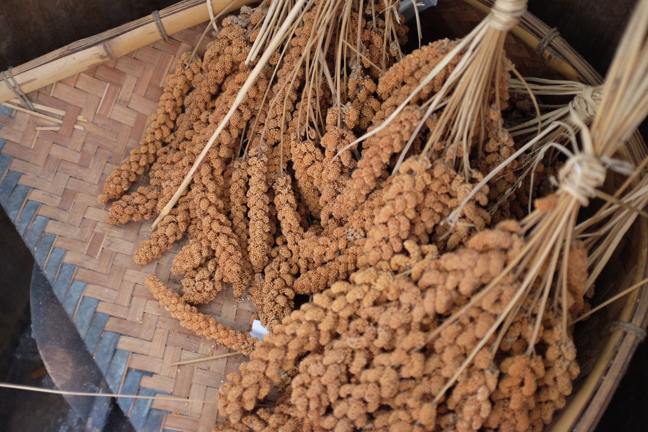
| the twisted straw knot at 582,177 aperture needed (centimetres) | 3.1 |
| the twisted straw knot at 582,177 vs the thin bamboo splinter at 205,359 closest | twisted straw knot |
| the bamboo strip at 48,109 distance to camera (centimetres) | 61.9 |
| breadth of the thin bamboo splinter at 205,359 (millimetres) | 3 |
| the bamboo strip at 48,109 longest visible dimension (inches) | 3.3 |
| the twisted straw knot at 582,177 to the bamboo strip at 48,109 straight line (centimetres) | 52.1 |
